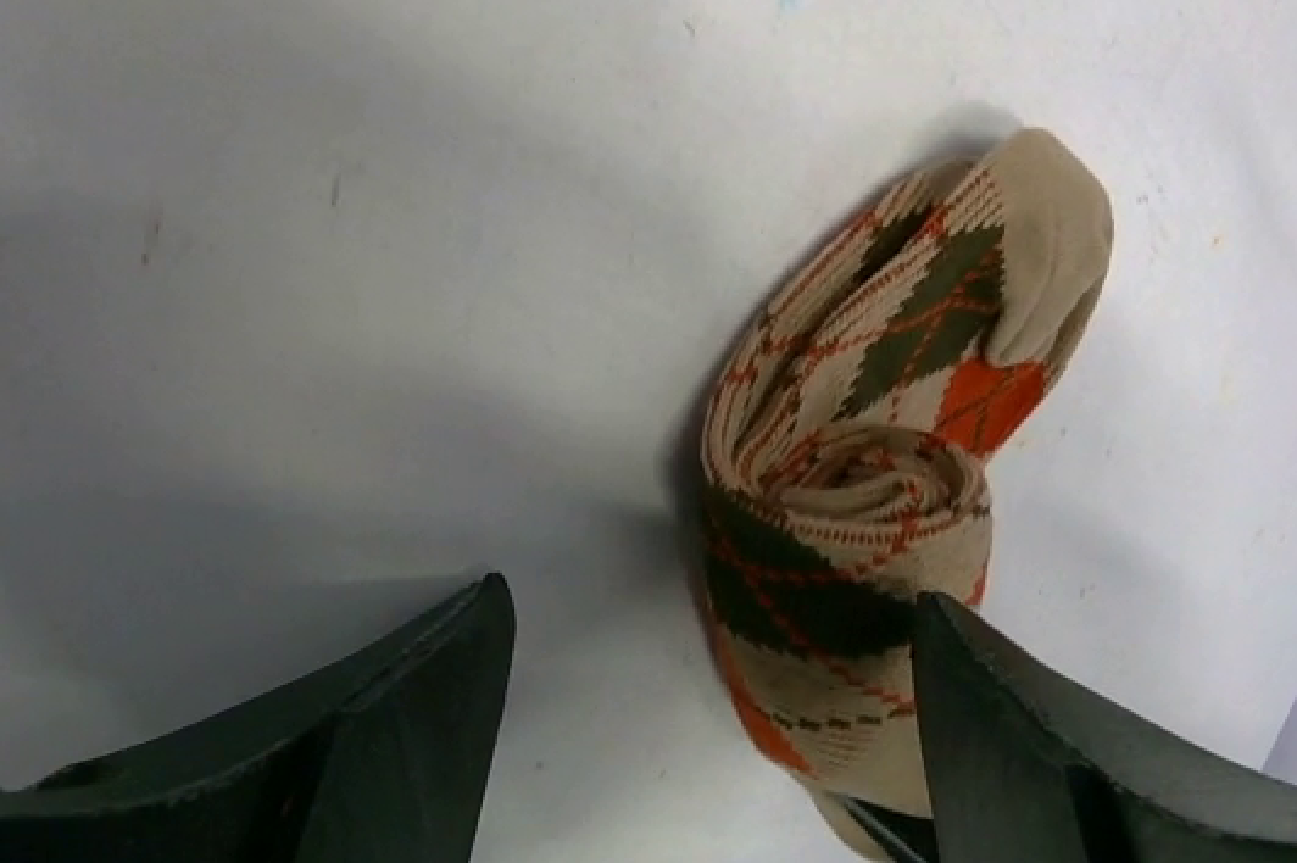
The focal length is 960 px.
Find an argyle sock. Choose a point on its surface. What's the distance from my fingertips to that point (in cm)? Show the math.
Where the fingertips would meet: at (709, 607), depth: about 14.9 cm
Argyle sock: at (866, 396), depth: about 18.0 cm
Ahead = object depth - fingertip depth = 18.0 - 14.9 = 3.1 cm
Right of the fingertips: about 2.8 cm
Down from the fingertips: about -3.6 cm
Straight-line distance = sqrt(ahead^2 + right^2 + down^2) = sqrt(3.1^2 + 2.8^2 + (-3.6)^2) = 5.5 cm
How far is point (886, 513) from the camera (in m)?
0.150
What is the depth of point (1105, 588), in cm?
34.2
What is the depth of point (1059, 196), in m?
0.180
